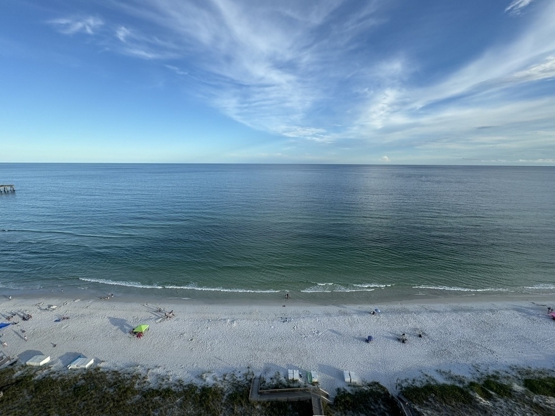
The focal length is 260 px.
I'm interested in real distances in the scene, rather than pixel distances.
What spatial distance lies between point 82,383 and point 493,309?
4405 cm

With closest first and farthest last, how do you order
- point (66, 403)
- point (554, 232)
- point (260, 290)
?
point (66, 403), point (260, 290), point (554, 232)

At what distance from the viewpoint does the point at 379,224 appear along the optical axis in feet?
211

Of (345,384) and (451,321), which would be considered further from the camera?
(451,321)

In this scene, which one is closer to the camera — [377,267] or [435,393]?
[435,393]

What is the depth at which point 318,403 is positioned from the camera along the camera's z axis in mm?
18863

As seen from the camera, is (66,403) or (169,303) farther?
(169,303)

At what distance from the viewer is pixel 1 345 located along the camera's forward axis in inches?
994

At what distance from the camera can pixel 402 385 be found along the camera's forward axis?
21.1 meters

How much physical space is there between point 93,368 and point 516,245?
228ft

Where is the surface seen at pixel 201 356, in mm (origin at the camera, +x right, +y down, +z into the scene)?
(-7117, 13920, 24124)

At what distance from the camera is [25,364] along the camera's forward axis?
2253 cm

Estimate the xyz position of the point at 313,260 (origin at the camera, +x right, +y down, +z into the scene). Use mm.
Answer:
(6147, 9320, 45309)

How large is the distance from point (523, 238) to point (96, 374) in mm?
74657

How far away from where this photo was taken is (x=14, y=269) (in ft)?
137

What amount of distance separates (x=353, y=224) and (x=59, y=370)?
190ft

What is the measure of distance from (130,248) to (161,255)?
7.68m

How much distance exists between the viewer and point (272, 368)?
22.6 metres

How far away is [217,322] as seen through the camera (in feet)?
97.3

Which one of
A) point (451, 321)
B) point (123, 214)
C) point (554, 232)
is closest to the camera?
point (451, 321)

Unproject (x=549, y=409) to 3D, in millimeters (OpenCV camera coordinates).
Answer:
(19637, 14616, 18853)

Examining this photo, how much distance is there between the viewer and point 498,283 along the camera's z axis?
39.4m

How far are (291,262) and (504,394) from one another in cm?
2936
